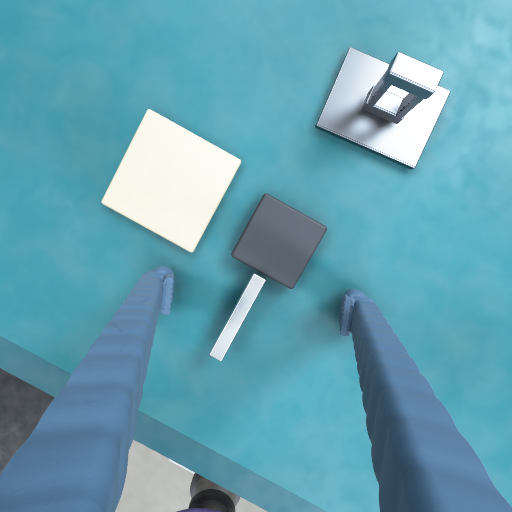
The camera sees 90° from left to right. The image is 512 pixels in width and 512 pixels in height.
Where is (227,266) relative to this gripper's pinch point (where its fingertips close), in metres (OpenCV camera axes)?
(-0.035, -0.036, 0.000)

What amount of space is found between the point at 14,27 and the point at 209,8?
0.220m

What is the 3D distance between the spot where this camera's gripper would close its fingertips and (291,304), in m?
0.042

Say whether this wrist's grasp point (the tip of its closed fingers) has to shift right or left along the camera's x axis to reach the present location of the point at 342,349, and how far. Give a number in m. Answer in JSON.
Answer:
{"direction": "right", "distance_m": 0.101}

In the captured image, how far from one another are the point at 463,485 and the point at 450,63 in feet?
1.255

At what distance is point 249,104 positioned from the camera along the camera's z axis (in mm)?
288

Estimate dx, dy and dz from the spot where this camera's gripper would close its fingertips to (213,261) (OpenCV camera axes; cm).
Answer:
(-5.1, -4.2, 0.0)

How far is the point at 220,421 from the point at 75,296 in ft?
0.757

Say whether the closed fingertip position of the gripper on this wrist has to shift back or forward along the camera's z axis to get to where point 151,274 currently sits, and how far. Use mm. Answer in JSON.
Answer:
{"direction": "back", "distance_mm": 31}

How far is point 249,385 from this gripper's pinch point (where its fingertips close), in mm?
108

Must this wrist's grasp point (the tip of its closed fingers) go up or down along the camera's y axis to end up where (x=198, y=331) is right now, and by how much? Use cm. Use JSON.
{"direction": "down", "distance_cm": 4.2}

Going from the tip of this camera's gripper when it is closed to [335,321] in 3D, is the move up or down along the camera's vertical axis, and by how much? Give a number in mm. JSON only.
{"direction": "down", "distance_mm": 29}

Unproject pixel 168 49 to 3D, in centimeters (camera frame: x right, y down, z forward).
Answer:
(-9.8, -23.1, 28.5)

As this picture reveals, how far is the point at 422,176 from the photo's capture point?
0.949 ft

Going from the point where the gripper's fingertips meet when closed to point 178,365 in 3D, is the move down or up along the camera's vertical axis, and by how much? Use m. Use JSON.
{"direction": "down", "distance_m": 0.083}

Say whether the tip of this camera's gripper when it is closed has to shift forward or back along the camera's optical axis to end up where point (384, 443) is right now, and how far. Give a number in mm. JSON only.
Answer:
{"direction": "back", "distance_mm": 209}

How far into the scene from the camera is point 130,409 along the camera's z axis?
0.080 meters

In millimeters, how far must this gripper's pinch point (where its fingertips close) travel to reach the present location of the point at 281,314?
36

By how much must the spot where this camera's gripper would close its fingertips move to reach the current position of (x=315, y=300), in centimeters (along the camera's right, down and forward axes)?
(6.9, 0.4, 0.1)

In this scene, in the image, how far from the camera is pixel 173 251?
0.300 metres
